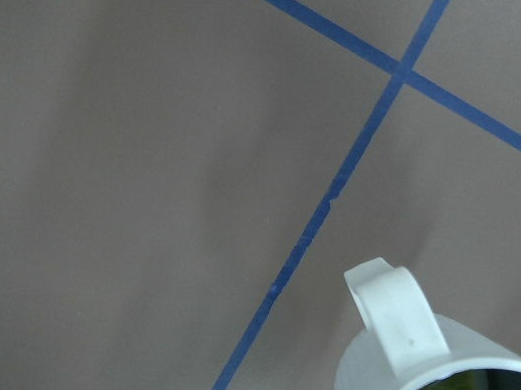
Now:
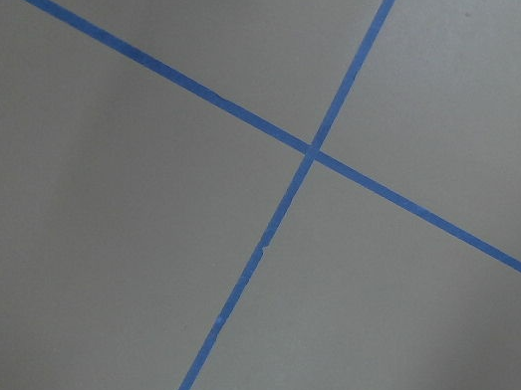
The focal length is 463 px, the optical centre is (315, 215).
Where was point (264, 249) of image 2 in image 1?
[332, 201]
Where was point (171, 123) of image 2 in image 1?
[215, 30]
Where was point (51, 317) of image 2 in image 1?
[73, 275]
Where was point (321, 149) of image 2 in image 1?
[414, 68]
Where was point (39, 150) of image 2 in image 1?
[51, 65]
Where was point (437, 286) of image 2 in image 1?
out of view
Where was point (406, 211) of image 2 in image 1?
out of view
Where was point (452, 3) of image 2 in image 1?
out of view
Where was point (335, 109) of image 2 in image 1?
[437, 11]
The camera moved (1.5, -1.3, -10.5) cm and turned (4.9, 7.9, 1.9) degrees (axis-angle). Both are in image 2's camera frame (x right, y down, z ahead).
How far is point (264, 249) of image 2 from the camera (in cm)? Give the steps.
Match in image 1: (332, 201)
Lens distortion: small
With the camera's turn undone = (332, 201) rotated by (-4.9, -7.9, -1.9) degrees = (268, 241)
Parallax in y = 241 − 249 = -8 px, too small to triangulate
Depth ≈ 44.5 cm
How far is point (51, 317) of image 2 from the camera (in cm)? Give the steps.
Match in image 1: (73, 275)
Lens distortion: small
With the camera's turn undone = (73, 275) rotated by (-4.9, -7.9, -1.9) degrees = (-17, 333)
Parallax in x = -17 − 51 = -68 px
Pixels from centre = -17 − 315 = -332 px
Depth = (focal length × move right − pixels from centre × move ahead) / parallax = (463 × 1.5 − (-332) × (-10.5)) / (-68) = (694.5 − 3486) / (-68) = -2791.5 / (-68) = 41.1 cm
